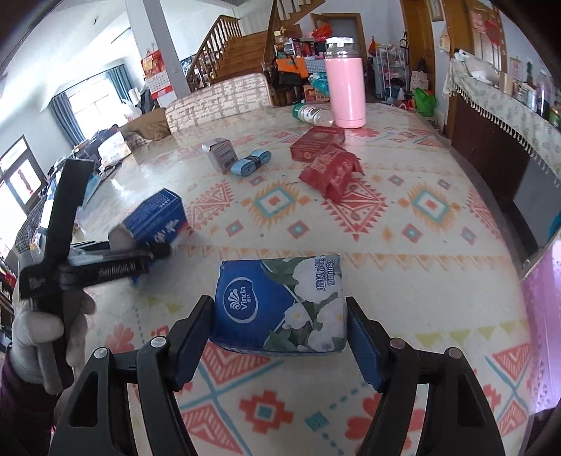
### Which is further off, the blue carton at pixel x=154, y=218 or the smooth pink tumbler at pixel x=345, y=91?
the smooth pink tumbler

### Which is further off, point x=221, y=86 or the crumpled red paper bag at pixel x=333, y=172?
point x=221, y=86

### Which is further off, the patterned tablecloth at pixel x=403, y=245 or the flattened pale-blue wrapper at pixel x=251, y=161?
the flattened pale-blue wrapper

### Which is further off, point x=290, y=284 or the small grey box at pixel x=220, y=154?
the small grey box at pixel x=220, y=154

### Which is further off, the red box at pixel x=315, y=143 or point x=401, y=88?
point x=401, y=88

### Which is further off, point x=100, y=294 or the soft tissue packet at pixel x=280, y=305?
point x=100, y=294

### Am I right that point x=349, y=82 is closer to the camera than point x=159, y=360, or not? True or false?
false

